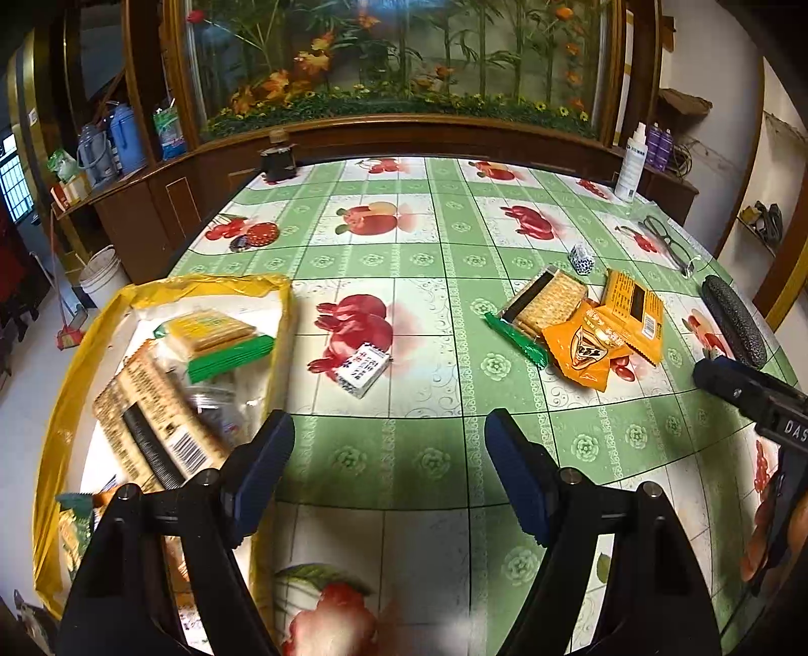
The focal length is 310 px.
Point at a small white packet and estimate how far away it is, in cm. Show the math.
Location: (362, 369)
Edge pixels: (344, 389), (377, 349)
Span in pixels = √((377 − 344)² + (389 − 349)²) = 52 px
True span ≈ 3.5 cm
Distance from the camera = focal length × true span ÷ span in pixels = 310 × 3.5 ÷ 52 = 20.9 cm
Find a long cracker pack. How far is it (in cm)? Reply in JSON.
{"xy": [152, 424], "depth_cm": 12.0}
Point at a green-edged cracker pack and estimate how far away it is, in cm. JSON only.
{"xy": [217, 338], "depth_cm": 16.6}
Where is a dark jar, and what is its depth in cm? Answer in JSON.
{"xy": [278, 162], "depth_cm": 45.3}
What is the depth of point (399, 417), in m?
0.188
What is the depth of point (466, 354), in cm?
21.9
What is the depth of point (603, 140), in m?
0.940
